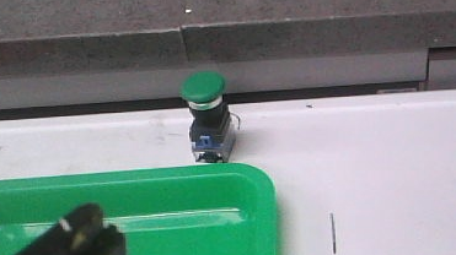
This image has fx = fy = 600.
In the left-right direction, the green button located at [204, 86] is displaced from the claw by 7.8 centimetres to the left.
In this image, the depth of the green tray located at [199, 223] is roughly 46.8 centimetres.
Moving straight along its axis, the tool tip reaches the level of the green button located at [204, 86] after 36.4 centimetres.
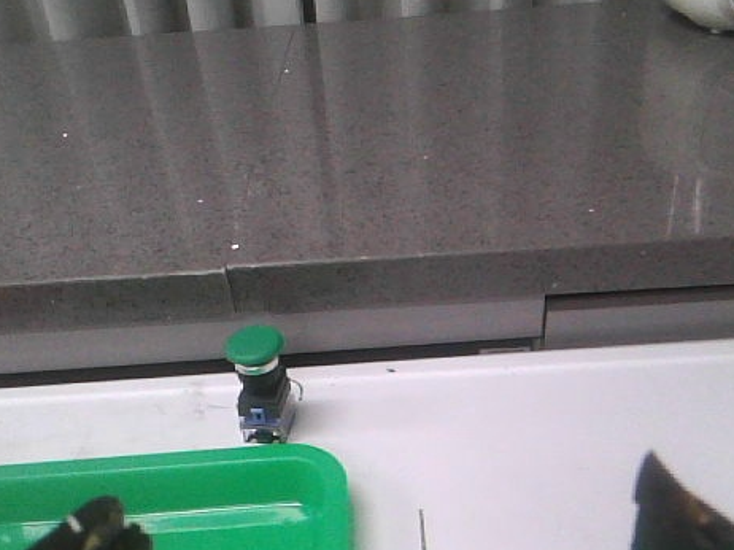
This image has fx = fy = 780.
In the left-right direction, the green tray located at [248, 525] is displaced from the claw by 7.7 centimetres to the left.
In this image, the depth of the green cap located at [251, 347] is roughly 49.6 centimetres.
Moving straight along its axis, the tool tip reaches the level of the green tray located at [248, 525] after 29.8 centimetres.
